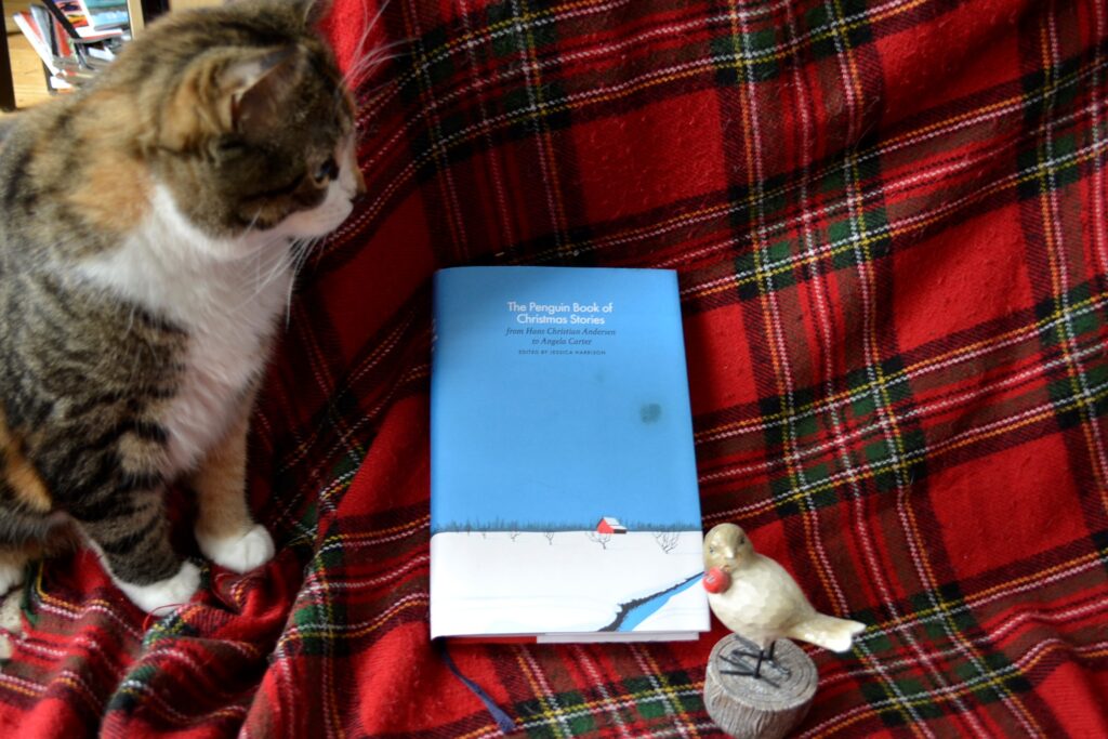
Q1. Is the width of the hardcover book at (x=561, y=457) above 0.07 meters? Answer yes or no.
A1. yes

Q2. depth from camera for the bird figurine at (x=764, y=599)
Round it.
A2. 26 inches from the camera.

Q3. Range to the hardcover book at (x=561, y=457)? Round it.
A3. About 31 inches.

